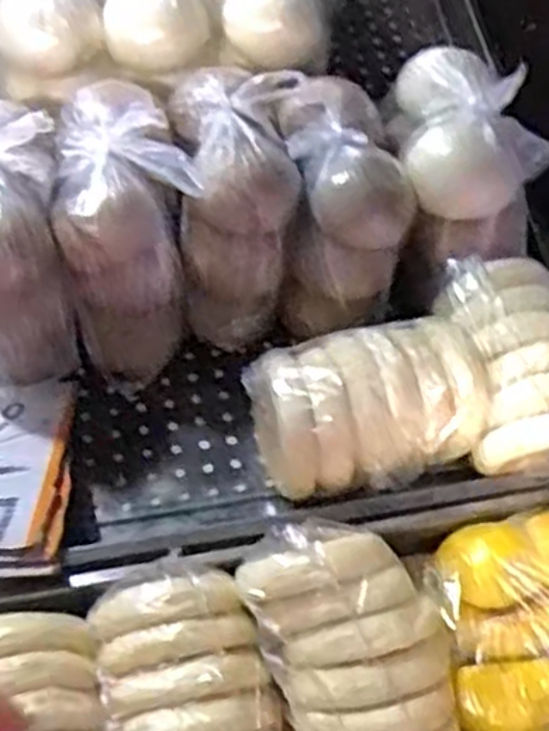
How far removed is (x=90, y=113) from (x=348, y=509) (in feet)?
1.255

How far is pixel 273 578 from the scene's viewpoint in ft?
2.128

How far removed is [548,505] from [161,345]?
0.363 m

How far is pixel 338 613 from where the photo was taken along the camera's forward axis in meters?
0.634

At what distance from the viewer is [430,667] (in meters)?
0.639

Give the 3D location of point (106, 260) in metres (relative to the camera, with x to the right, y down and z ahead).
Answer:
(-0.136, -0.084, 0.760)

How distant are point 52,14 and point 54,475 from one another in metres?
0.395

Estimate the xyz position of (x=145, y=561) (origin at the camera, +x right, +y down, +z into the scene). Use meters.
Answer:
(-0.099, 0.152, 0.711)

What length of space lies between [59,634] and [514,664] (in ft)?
1.082

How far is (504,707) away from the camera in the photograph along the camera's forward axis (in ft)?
2.152

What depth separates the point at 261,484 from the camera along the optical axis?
80.2cm

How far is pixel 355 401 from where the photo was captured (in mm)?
712

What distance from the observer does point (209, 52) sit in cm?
85.8

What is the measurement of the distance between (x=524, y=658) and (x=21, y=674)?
0.361 m

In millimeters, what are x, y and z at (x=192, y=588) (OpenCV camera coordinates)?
(-58, 158, 648)

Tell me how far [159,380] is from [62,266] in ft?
0.485

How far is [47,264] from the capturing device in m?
0.732

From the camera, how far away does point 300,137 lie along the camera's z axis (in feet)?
2.560
